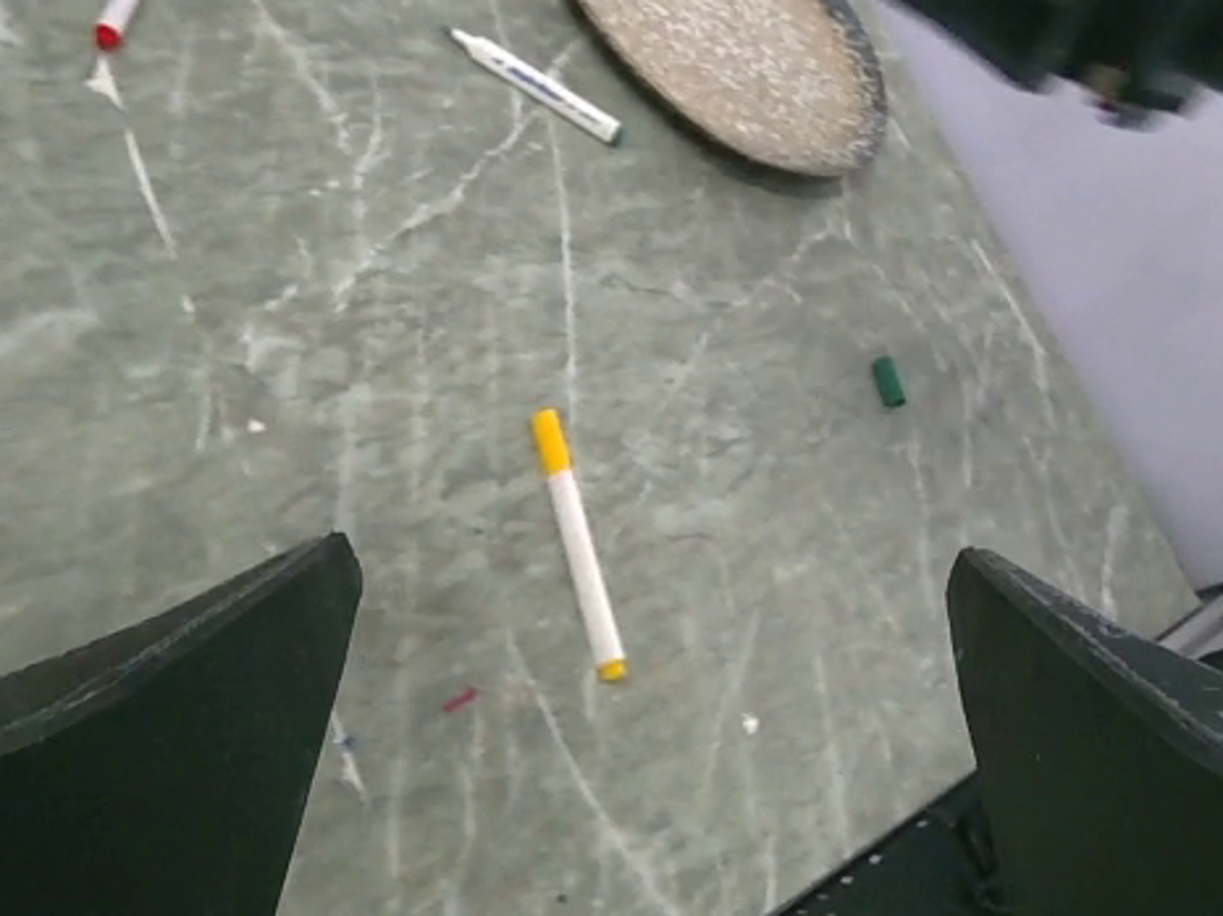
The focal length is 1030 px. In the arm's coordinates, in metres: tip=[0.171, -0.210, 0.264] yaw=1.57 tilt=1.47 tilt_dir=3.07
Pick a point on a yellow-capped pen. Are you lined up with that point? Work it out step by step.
Yellow-capped pen: at (547, 426)
Going straight down, the gripper lands at: (219, 843)
Error right in the image ≈ 0.093 m
Error up in the image ≈ 0.187 m
Image right, in the arm's axes = (cos(yaw), sin(yaw)) = (cos(1.57), sin(1.57)) = (0.001, 1.000)
Image up, in the arm's axes = (-sin(yaw), cos(yaw)) = (-1.000, 0.001)
Move = error right × image right + error up × image up = 0.093 × (0.001, 1.000) + 0.187 × (-1.000, 0.001) = (-0.187, 0.093) m
Goal = tip + move = (0.171, -0.210) + (-0.187, 0.093) = (-0.016, -0.117) m
Distance to move = √((-0.187)² + 0.093²) = 0.209 m
Lined up (within 0.02 m)? 0.209 ≥ 0.02, so no
